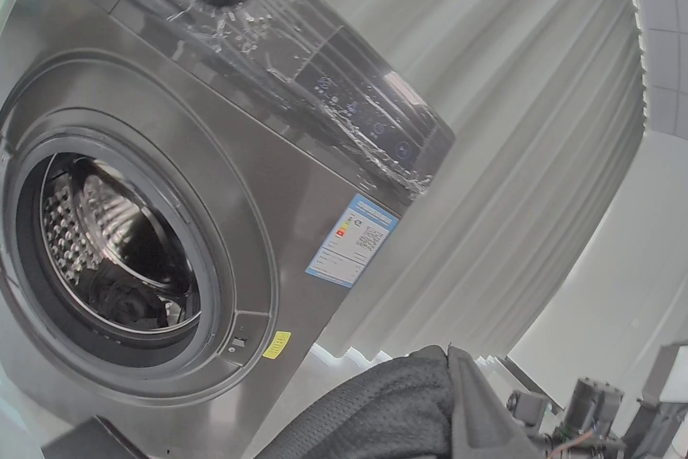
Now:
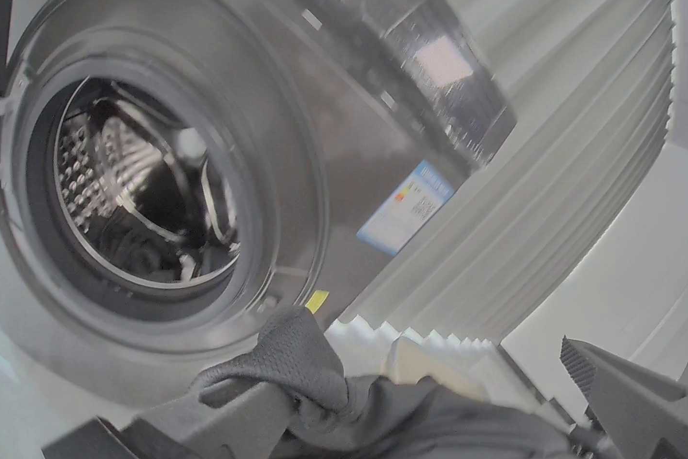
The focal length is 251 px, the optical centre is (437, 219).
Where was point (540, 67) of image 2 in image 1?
[501, 77]
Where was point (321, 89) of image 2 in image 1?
[244, 142]
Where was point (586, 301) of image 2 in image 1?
[588, 301]
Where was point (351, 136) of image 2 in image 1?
[280, 181]
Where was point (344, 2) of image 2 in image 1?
[250, 57]
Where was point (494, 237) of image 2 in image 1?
[481, 251]
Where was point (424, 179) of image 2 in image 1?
[362, 212]
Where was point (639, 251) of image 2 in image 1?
[634, 242]
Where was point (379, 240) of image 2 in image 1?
[331, 275]
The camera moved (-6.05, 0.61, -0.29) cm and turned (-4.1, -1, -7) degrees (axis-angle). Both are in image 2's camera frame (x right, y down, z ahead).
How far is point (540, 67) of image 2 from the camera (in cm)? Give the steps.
Match in image 1: (501, 77)
Lens distortion: too large to triangulate
Depth by eye ≈ 77.0 cm
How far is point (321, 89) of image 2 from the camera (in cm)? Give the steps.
Match in image 1: (244, 142)
Lens distortion: too large to triangulate
Depth by eye ≈ 17.9 cm
